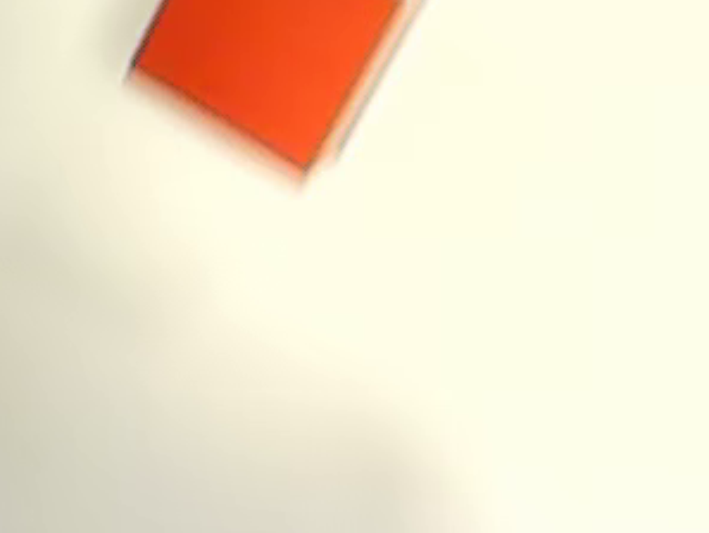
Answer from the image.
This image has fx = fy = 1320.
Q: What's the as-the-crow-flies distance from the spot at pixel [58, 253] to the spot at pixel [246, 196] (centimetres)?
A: The distance is about 2.5 cm.
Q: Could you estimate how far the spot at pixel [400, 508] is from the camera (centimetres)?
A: Approximately 15.1 cm.
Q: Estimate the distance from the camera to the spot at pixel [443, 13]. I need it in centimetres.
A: Somewhere near 14.6 cm.
